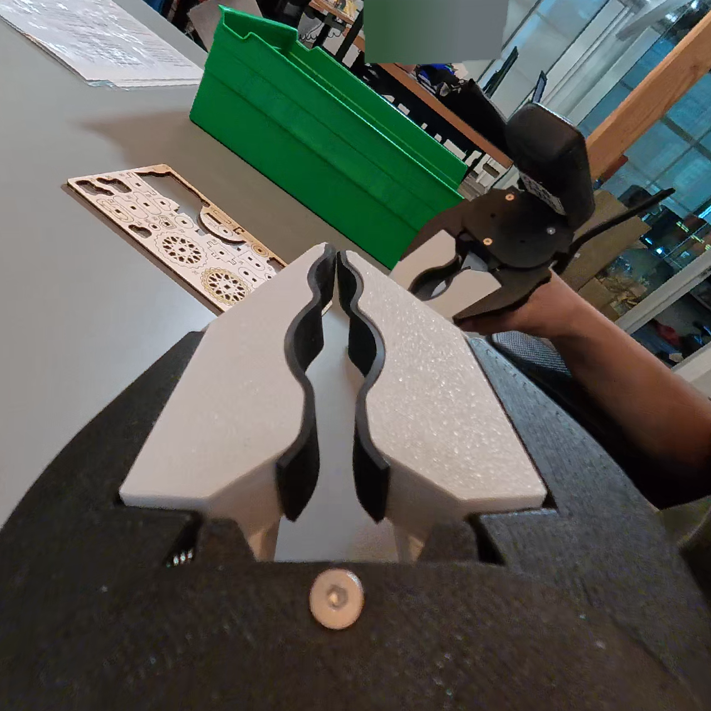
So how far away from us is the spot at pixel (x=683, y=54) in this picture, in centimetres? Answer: 206.6 centimetres.
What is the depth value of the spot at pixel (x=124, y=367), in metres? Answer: 0.200 metres.
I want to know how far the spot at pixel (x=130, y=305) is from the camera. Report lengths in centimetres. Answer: 22.2 centimetres.
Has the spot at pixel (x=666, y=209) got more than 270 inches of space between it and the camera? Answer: No.
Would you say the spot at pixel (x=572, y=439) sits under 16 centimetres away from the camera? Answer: Yes.
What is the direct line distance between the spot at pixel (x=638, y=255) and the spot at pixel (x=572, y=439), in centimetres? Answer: 523.1 centimetres.
